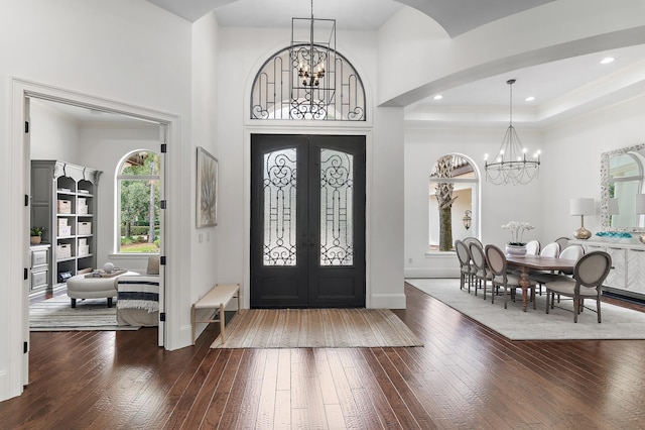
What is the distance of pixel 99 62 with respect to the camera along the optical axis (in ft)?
10.5

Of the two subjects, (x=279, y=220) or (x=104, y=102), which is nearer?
(x=104, y=102)

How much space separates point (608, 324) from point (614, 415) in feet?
8.82

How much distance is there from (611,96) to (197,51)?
6.85m

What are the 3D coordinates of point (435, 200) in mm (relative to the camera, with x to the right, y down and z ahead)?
(2734, -352, 8836)

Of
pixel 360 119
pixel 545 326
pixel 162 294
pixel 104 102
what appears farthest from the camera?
pixel 360 119

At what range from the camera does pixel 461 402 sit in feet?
9.00

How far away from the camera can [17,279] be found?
9.30 ft

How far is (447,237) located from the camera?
8.74 metres

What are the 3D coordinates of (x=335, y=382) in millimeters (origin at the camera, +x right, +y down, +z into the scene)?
(105, 1394, 3062)

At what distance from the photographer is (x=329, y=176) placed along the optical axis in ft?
18.1

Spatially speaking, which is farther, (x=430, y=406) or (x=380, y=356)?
(x=380, y=356)

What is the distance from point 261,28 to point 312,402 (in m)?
4.98

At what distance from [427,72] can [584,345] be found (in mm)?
3554

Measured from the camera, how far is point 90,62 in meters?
3.14

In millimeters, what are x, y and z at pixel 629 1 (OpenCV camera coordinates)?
(2604, -1809, 3109)

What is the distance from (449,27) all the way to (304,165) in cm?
257

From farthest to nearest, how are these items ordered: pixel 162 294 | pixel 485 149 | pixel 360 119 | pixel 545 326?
pixel 485 149 > pixel 360 119 > pixel 545 326 > pixel 162 294

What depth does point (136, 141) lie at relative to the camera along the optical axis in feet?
26.6

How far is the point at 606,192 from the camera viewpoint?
6918 mm

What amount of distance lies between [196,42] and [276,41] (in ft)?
5.33

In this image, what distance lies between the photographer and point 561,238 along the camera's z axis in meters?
7.19

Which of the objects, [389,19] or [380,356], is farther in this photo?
[389,19]
